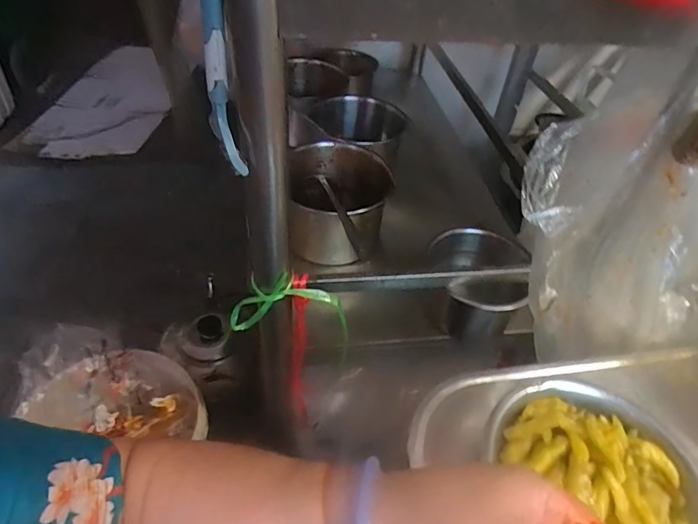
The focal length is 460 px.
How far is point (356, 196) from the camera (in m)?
0.583
